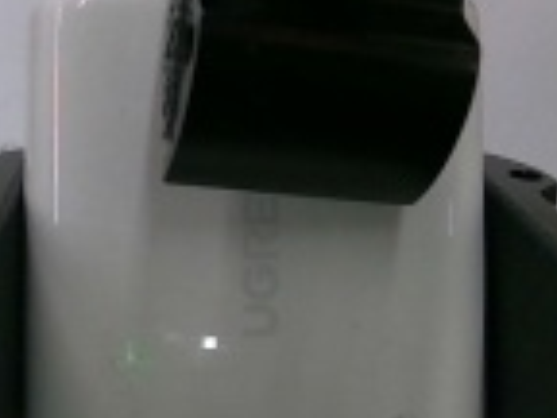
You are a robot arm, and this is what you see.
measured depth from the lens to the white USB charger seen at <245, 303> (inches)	3
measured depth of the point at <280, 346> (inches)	3
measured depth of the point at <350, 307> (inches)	3
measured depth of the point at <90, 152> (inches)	3
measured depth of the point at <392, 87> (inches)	3
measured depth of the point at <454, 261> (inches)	3
